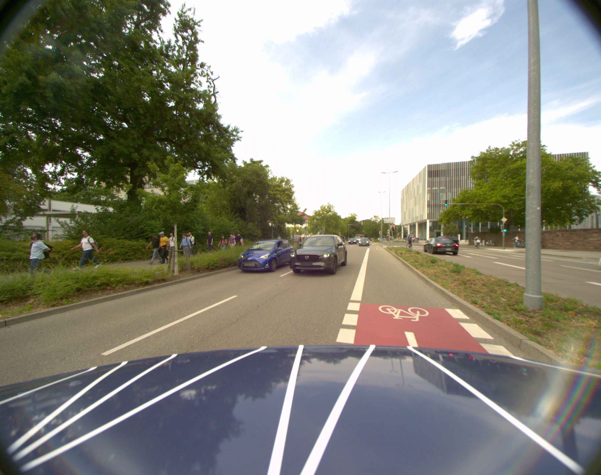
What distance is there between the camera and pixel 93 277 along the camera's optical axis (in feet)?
19.8

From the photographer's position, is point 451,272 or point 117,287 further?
point 451,272

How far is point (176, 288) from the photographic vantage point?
7.38 metres

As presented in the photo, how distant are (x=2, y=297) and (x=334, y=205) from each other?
66.8 metres

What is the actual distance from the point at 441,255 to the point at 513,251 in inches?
578

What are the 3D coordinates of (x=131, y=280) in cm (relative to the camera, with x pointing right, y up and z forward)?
(-536, -126, 663)

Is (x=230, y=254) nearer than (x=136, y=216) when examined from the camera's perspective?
Yes

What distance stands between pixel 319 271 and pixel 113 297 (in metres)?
6.60

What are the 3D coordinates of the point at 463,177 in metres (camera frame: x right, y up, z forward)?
(56.86, 22.02, 74.13)

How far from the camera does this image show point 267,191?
28200mm

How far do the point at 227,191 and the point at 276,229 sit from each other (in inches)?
417

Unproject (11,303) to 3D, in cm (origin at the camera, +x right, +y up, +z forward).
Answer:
(-682, -148, 495)

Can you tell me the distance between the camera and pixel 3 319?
4.55 metres

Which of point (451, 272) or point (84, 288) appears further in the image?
point (451, 272)

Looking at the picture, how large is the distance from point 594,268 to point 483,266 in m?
6.31

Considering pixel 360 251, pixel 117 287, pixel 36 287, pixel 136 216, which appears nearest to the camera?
pixel 36 287

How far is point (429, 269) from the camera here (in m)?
9.38

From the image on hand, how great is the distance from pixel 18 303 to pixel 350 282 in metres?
8.94

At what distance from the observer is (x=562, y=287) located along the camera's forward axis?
7.02m

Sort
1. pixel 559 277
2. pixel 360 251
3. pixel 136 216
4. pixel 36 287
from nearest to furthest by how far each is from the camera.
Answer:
1. pixel 36 287
2. pixel 559 277
3. pixel 136 216
4. pixel 360 251

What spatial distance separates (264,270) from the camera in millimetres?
9180

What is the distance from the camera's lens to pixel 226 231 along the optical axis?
21001 millimetres

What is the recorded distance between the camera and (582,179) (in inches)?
1012
